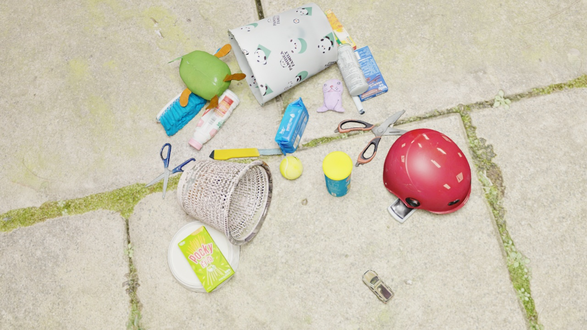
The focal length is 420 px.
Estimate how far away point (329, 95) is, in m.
1.22
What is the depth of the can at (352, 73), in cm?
121.2
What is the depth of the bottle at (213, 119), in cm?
124.5
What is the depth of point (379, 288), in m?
1.07
